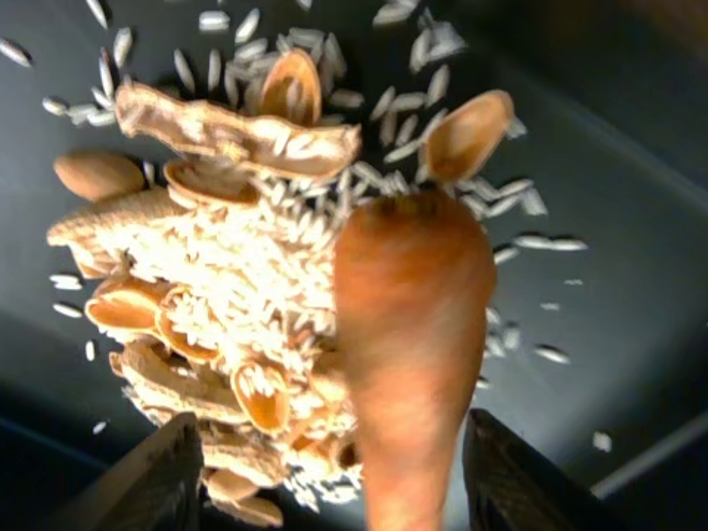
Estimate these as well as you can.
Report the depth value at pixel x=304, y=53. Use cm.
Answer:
8.5 centimetres
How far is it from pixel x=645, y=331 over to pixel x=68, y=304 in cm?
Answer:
14.4 centimetres
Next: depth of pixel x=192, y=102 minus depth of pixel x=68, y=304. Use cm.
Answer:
-2.9 centimetres
